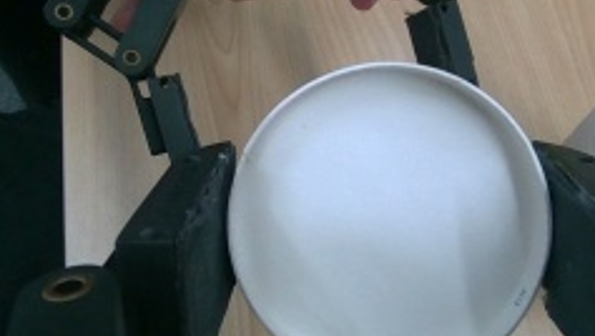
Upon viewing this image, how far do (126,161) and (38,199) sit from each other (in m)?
0.079

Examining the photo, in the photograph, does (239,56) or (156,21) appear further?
(239,56)

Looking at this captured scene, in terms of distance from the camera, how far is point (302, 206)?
0.090 m

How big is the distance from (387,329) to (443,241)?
1.7 cm

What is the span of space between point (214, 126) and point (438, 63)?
16.3cm

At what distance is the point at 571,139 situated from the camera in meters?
0.219

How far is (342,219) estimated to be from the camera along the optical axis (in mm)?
90

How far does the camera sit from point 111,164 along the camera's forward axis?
31.1 cm

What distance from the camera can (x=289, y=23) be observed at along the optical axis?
0.341 metres

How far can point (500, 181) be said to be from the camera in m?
0.088

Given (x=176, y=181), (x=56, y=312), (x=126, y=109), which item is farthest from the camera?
(x=126, y=109)

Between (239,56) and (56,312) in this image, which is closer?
(56,312)

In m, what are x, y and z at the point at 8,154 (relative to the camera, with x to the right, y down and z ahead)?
(-0.189, -0.009, 0.370)

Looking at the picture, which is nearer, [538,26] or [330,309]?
[330,309]

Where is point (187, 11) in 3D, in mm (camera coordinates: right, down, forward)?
(-70, -101, 351)

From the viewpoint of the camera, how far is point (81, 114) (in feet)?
1.068

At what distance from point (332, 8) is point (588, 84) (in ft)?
0.532

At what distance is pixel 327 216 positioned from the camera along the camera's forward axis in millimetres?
90

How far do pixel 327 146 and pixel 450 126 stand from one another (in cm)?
2.1

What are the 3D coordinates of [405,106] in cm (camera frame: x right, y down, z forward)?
(1.8, -1.0, 9.0)

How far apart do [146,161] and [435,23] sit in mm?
189

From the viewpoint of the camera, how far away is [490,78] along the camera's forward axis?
31.6cm

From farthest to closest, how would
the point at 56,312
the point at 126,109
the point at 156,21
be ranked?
the point at 126,109 → the point at 156,21 → the point at 56,312
